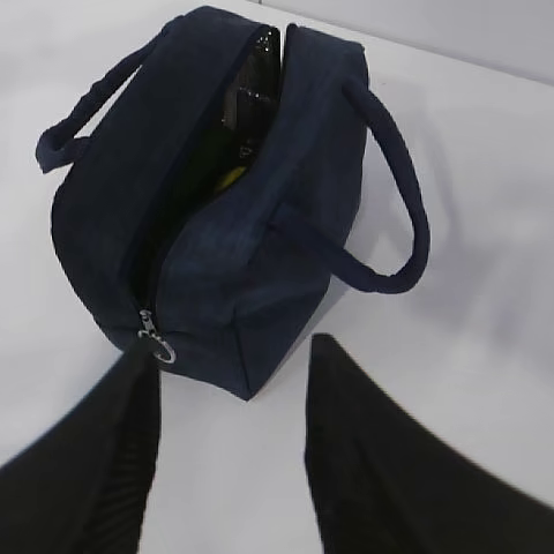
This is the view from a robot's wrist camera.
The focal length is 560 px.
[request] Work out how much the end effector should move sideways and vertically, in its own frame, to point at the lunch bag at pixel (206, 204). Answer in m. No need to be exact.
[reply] left by 0.01 m / down by 0.03 m
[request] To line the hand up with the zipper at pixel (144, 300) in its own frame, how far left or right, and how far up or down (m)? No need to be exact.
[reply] left by 0.05 m / down by 0.09 m
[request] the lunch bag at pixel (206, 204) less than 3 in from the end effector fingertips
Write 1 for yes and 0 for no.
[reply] 0
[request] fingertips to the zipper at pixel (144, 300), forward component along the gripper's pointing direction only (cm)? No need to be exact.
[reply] 20 cm
